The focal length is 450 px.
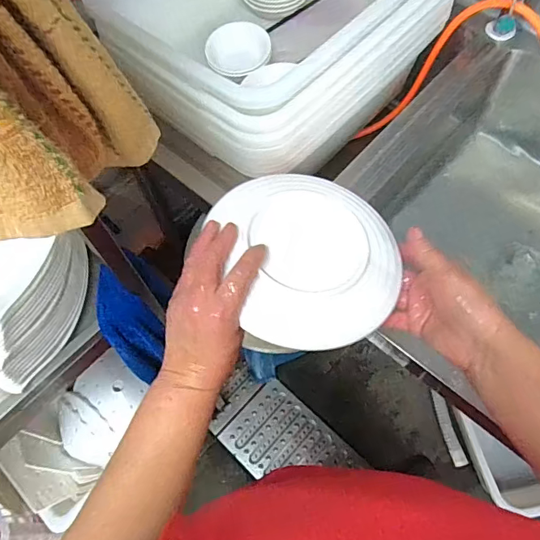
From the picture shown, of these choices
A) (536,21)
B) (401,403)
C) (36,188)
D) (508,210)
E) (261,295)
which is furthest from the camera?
(401,403)

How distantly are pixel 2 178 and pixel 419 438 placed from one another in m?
1.25

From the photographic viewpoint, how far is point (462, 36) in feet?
2.75

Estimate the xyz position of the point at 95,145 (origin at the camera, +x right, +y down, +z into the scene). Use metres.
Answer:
(-0.153, -0.110, 0.397)

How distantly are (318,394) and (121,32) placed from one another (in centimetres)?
104.5

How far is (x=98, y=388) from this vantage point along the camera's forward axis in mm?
1008

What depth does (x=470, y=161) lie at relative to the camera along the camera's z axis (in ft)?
3.03

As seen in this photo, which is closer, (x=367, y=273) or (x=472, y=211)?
(x=367, y=273)

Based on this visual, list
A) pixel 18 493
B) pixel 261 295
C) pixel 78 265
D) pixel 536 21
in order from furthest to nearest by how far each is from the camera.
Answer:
pixel 18 493 > pixel 536 21 > pixel 78 265 > pixel 261 295

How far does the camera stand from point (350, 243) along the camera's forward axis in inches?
17.45

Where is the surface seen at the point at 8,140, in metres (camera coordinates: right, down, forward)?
(-0.147, -0.073, 0.254)

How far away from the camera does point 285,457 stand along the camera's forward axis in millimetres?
1257

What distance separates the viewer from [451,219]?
0.90m

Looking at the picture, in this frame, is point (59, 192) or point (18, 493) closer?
point (59, 192)

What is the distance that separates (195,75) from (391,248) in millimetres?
369

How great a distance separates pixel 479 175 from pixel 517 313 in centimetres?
30.4

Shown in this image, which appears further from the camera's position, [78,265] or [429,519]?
[78,265]

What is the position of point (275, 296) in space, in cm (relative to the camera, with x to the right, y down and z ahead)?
(0.5, 2.5, 41.3)

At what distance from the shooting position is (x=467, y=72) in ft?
2.70

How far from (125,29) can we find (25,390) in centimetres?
50.5

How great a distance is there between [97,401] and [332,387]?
0.66 m

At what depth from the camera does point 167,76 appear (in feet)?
2.13

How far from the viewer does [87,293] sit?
2.100 feet
